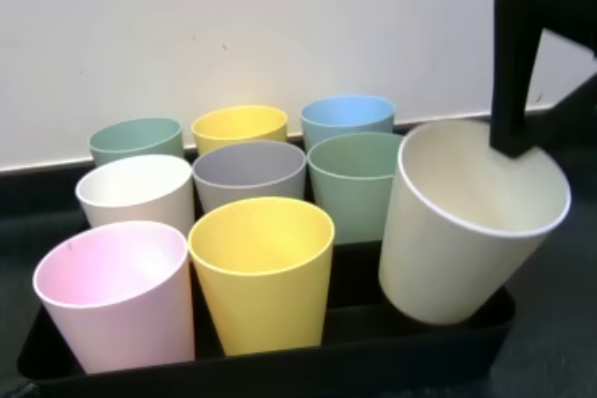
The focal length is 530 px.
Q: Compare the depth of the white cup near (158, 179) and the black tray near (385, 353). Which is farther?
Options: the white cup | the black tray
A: the white cup
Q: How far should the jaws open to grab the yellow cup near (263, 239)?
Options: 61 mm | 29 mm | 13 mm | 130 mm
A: 61 mm
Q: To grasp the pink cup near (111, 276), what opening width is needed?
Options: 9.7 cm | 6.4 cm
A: 6.4 cm
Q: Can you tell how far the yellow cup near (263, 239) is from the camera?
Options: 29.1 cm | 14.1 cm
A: 29.1 cm
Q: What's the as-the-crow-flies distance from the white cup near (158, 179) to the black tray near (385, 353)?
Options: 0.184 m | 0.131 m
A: 0.184 m
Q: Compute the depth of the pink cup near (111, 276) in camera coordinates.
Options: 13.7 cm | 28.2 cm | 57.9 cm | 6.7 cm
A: 28.2 cm
